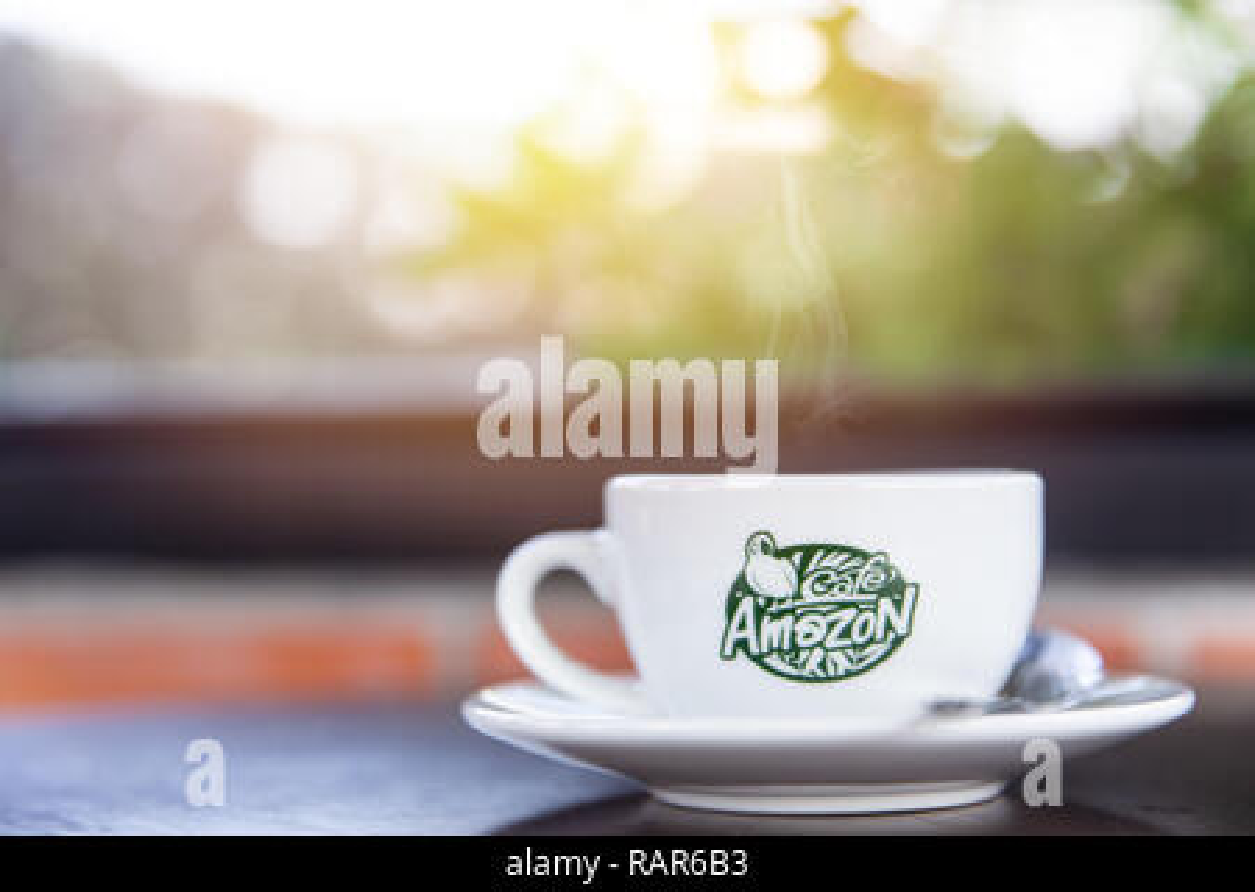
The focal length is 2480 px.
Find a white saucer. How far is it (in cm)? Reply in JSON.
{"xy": [821, 748], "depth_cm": 46.2}
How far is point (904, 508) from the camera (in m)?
0.52
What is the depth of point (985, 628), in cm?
52.9
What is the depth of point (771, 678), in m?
0.52
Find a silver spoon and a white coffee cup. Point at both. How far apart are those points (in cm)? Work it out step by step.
Silver spoon: pixel (1041, 678), depth ≈ 55.9 cm
White coffee cup: pixel (799, 589), depth ≈ 51.5 cm
Difference in the image plane ≈ 6.2 cm
Depth difference = 55.9 - 51.5 = 4.4 cm
Distance = √(difference in the image plane² + depth difference²) = √(6.2² + 4.4²) = 7.6 cm
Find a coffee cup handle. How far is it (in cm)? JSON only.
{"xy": [531, 628], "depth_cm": 57.5}
